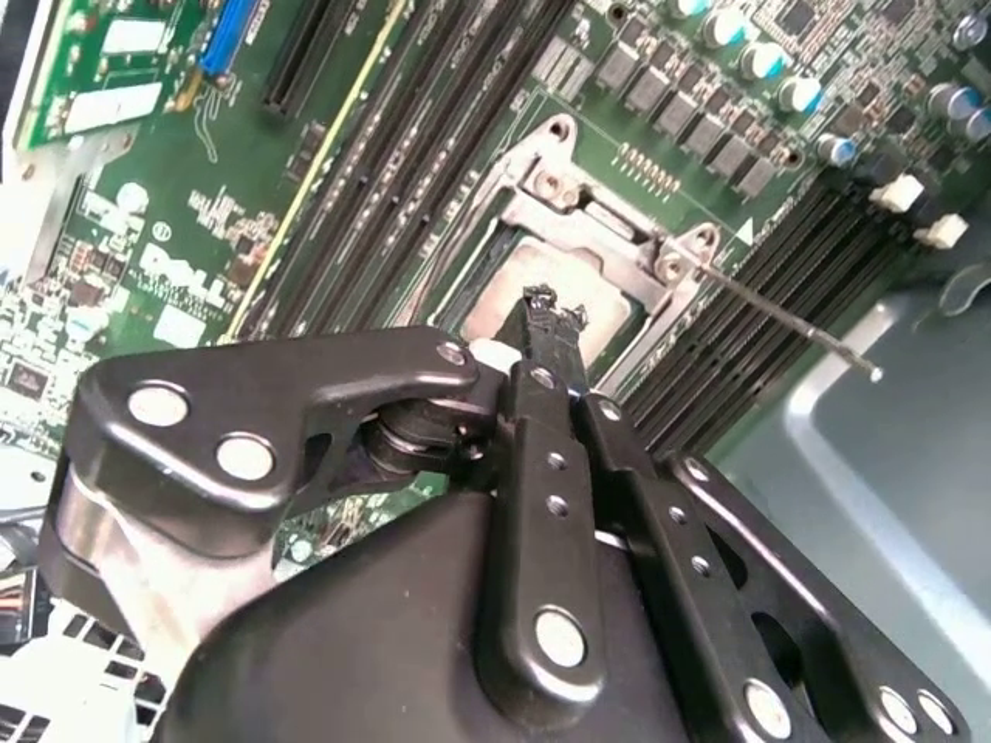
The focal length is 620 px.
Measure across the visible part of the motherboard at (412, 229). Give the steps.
True size ~ 25.9 cm
Edges: (37, 229), (965, 229)
Apparent size = 965 - 37 = 928 px
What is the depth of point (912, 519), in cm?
16.0
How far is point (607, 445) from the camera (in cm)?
11.6
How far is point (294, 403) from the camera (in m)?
0.084
